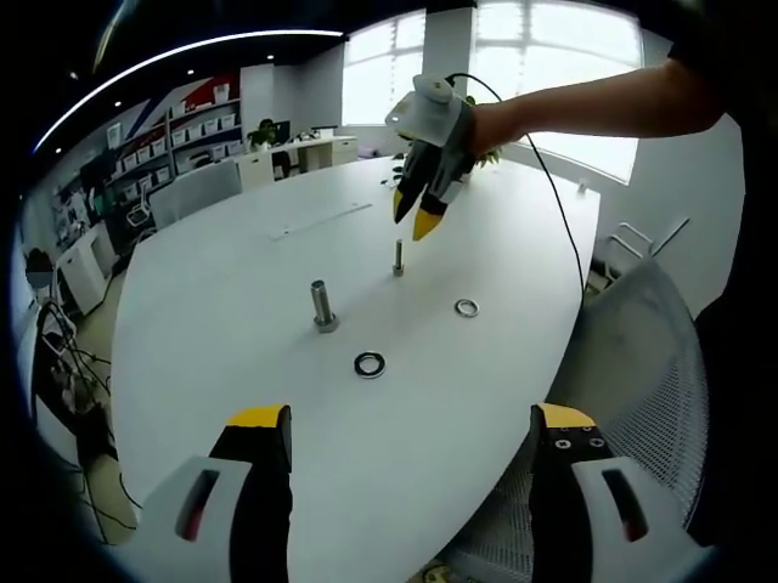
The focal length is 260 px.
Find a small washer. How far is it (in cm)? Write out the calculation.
Location: (362, 357)
Opposite edges: (354, 364), (384, 364)
Size in pixels = 384 - 354 = 30 px
Real size ≈ 3.4 cm
Depth = focal length × real size / size in pixels = 260 × 3.4 / 30 = 29.5 cm
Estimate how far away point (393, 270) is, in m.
0.423
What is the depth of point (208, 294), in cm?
36.0
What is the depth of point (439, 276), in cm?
41.8
